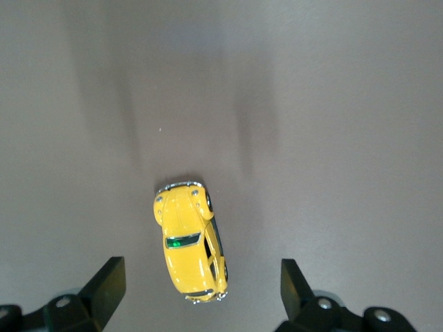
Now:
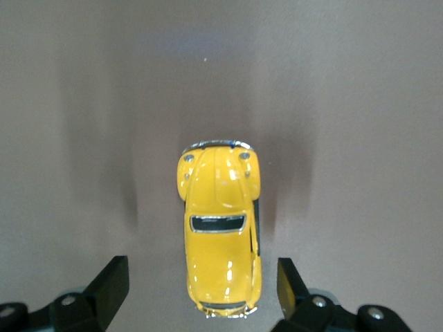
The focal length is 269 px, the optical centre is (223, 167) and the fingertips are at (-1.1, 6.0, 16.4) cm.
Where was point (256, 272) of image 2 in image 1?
[218, 268]
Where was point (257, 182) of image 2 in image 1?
[207, 208]
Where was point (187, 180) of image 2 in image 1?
[160, 214]
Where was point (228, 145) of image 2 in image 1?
[185, 185]
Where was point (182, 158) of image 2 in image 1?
[155, 199]
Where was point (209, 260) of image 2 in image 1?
[182, 266]
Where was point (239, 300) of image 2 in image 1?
[207, 288]
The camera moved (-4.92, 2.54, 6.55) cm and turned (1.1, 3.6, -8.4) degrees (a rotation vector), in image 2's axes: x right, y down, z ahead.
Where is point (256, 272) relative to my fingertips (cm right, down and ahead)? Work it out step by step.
Same point in image 1: (218, 268)
Lens distortion: small
Corrected for the turn = (218, 268) rotated by (-1.1, -3.6, 8.4) degrees = (186, 271)
Parallax in x = 186 - 256 = -70 px
Pixels from centre = 186 - 223 = -37 px
Depth = (focal length * move right - pixels from centre * move ahead) / parallax = (269 * (-4.92) - (-37) * 6.55) / (-70) = (-1323.48 - (-242.35)) / (-70) = -1081.13 / (-70) = 15.4 cm
Right of the camera = (x - centre x) * depth / focal length = (256 - 223) * 15.4 / 269 = 1.9 cm
Down from the camera = (y - centre y) * depth / focal length = (272 - 167) * 15.4 / 269 = 6.0 cm
From the fingertips = (right, down, depth) - fingertips = (1.9, 6.0, 15.4) - (-1.1, 6.0, 16.4) = (3.0, 0.0, -1.0) cm
If I closed now, would that point be between the fingertips? maybe
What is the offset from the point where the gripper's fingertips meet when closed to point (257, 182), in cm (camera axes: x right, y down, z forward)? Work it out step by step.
Same point in image 1: (207, 208)
Lens distortion: small
Corrected for the turn = (207, 208) rotated by (-1.1, -3.6, 8.4) degrees = (184, 210)
Parallax in x = 184 - 257 = -73 px
Pixels from centre = 184 - 223 = -39 px
Depth = (focal length * move right - pixels from centre * move ahead) / parallax = (269 * (-4.92) - (-39) * 6.55) / (-73) = (-1323.48 - (-255.45)) / (-73) = -1068.03 / (-73) = 14.6 cm
Right of the camera = (x - centre x) * depth / focal length = (257 - 223) * 14.6 / 269 = 1.8 cm
Down from the camera = (y - centre y) * depth / focal length = (182 - 167) * 14.6 / 269 = 0.8 cm
From the fingertips = (right, down, depth) - fingertips = (1.8, 0.8, 14.6) - (-1.1, 6.0, 16.4) = (2.9, -5.2, -1.8) cm
If I closed now, would that point be between the fingertips? no
